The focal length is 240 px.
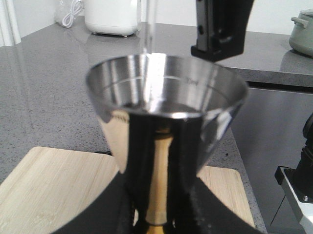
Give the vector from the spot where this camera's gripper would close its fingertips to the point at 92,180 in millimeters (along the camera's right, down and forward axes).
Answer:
(-75, 54, 171)

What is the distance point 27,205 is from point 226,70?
0.25 m

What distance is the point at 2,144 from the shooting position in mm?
356

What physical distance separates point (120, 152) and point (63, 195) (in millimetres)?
234

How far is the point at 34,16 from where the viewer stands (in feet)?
2.92

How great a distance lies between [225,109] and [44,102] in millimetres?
475

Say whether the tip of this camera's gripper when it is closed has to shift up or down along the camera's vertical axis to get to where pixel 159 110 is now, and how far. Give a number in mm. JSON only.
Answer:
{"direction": "up", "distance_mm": 32}

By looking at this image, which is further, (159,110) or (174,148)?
(159,110)

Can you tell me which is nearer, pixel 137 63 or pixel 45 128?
pixel 137 63

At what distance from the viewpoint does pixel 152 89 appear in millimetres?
104

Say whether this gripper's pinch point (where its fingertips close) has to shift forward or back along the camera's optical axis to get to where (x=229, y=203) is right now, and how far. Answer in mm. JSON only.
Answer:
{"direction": "forward", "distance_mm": 157}

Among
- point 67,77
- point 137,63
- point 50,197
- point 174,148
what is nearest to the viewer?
point 174,148

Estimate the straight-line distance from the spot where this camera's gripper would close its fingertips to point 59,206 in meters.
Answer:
0.18

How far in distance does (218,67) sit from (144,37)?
3.077 ft

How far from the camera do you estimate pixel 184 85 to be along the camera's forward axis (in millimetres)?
104

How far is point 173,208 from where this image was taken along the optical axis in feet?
0.26

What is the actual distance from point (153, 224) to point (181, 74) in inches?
2.33

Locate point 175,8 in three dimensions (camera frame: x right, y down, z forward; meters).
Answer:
(0.096, -0.499, 1.222)

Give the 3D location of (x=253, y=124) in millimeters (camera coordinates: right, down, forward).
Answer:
(329, 58, 825)

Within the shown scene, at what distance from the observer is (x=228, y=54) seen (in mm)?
124

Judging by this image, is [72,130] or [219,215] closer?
[219,215]

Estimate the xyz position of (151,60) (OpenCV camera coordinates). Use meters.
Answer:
(-0.002, -0.019, 0.101)

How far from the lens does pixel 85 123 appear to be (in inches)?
16.62

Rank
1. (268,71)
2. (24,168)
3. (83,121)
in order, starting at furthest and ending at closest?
1. (268,71)
2. (83,121)
3. (24,168)

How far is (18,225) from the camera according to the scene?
23.2cm

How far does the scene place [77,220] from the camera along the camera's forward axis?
63 millimetres

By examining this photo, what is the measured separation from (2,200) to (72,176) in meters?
0.07
